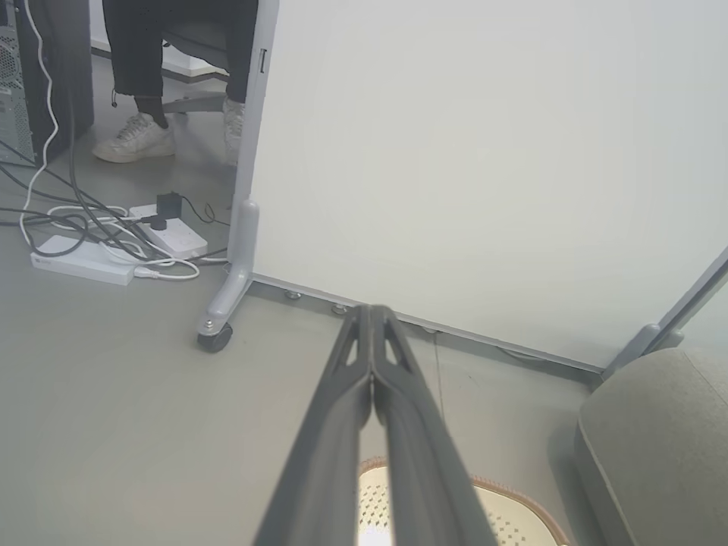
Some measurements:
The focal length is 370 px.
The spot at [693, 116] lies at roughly 60.8 cm from the camera.
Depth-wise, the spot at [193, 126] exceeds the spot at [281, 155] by 108.9 cm.
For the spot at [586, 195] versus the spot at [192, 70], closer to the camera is the spot at [586, 195].
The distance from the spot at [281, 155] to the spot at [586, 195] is 58.2 cm.
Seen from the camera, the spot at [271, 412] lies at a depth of 65.0 cm.
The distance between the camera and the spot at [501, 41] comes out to 57.7 cm.
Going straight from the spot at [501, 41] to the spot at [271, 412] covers 72.3 cm.
